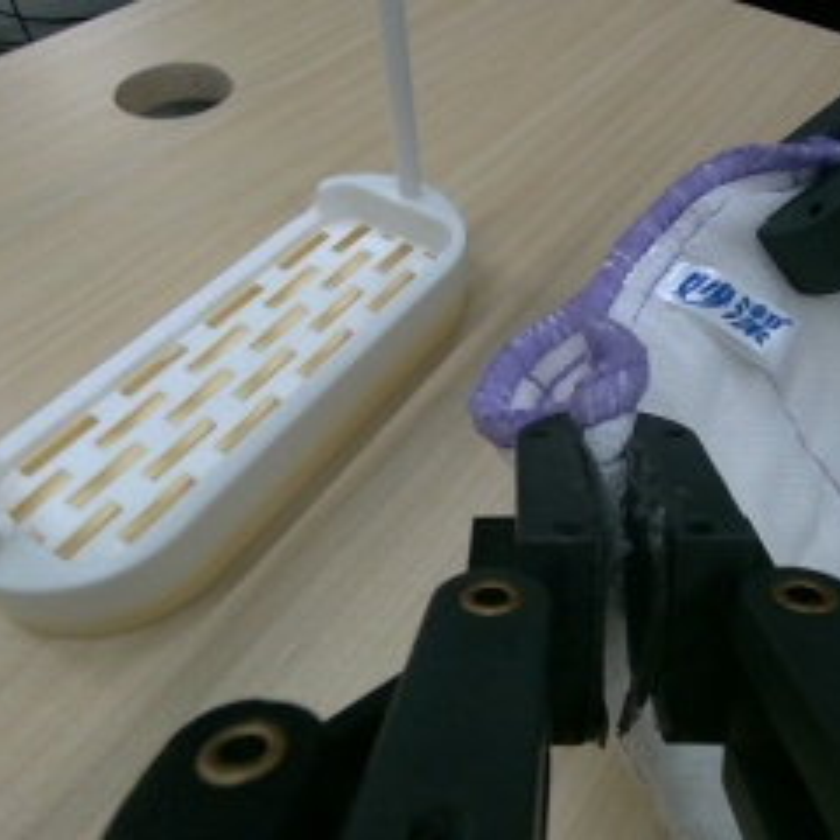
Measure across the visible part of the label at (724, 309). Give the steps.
Physical size ≈ 2.5 cm
Opposite edges: (667, 276), (785, 344)
Apparent size = √((785 − 667)² + (344 − 276)²) = 136 px
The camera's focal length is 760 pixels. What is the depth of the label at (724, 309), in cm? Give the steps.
Distance = focal length × physical size ÷ apparent size = 760 × 2.5 ÷ 136 = 14.0 cm
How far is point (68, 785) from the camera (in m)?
0.157
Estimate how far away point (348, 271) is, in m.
0.244
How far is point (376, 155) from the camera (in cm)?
30.7
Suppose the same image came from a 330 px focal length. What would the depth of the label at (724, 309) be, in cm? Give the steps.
Distance = focal length × physical size ÷ apparent size = 330 × 2.5 ÷ 136 = 6.1 cm
